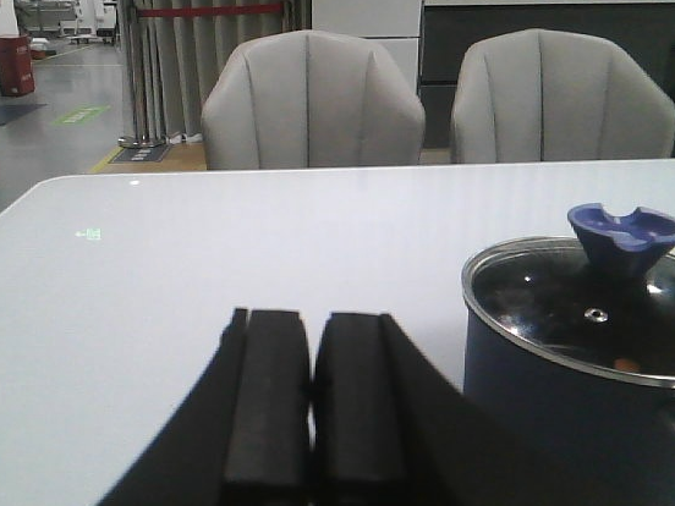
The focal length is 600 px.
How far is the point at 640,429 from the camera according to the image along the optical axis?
0.988ft

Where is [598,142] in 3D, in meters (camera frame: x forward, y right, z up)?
(1.347, 0.580, 0.247)

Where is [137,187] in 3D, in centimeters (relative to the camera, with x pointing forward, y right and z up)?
(81.5, -27.5, 9.0)

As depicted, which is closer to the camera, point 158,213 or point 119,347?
point 119,347

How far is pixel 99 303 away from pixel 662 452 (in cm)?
43.6

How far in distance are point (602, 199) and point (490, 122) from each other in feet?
1.852

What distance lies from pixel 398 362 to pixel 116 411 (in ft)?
1.168

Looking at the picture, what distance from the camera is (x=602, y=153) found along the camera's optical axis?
4.425 ft

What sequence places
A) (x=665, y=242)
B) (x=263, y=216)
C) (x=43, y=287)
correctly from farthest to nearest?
(x=263, y=216)
(x=43, y=287)
(x=665, y=242)

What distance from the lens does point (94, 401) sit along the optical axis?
414 millimetres

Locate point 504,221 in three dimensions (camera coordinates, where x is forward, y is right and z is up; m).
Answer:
(0.714, 0.197, 0.037)

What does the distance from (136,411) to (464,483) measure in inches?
14.76

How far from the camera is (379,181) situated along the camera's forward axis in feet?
2.794

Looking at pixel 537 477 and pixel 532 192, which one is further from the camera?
pixel 532 192

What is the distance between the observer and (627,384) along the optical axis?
0.291 meters

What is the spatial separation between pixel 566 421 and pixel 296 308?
263 mm

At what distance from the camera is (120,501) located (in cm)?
6.7

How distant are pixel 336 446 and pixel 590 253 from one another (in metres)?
0.295

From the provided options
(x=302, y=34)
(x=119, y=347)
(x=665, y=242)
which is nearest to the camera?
(x=665, y=242)

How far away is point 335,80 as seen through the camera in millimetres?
1314

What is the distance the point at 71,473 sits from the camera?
356 mm

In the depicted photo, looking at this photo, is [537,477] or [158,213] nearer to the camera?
[537,477]

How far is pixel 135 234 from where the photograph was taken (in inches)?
26.50
